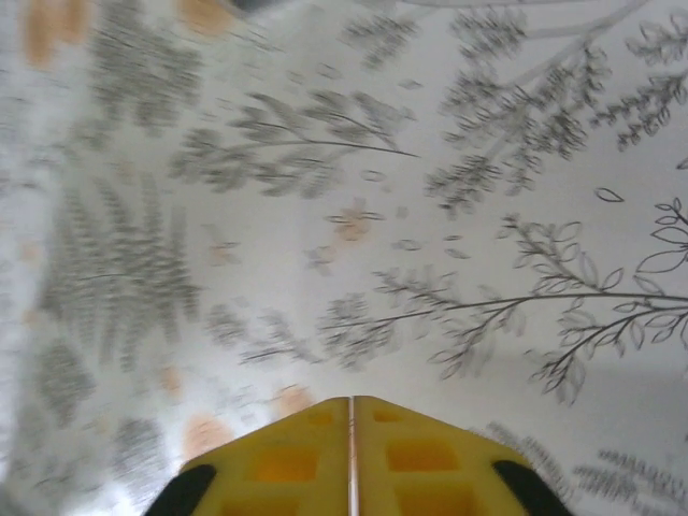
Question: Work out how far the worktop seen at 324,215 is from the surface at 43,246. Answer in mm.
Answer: 212 mm

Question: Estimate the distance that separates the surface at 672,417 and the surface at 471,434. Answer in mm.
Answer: 53 mm

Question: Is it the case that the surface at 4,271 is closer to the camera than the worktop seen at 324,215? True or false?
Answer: false

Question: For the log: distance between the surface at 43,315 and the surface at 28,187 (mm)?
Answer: 80 mm

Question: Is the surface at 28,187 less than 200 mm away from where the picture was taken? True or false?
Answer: false

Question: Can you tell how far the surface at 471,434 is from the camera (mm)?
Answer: 72 mm

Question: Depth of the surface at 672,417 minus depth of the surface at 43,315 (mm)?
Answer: -170 mm

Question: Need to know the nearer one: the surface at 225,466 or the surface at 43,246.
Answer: the surface at 225,466

